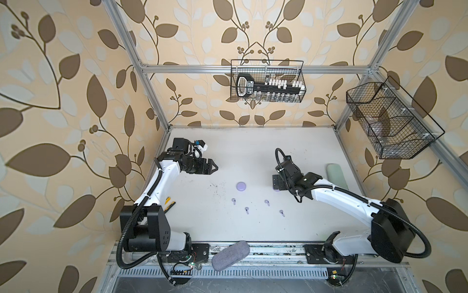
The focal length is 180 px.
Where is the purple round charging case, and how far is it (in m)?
(241, 186), 0.941 m
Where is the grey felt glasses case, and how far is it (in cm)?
(238, 250), 72.8 cm
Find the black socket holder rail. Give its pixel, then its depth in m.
(247, 86), 0.850 m
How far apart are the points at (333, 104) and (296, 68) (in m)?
0.39
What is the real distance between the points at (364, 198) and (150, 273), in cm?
81.8
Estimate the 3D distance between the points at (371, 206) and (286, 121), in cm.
83.6
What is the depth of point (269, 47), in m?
0.86
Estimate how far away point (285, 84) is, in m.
0.83
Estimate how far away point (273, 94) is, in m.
0.89
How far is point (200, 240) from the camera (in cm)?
78.8
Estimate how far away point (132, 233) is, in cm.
42.3
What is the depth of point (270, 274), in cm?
70.9
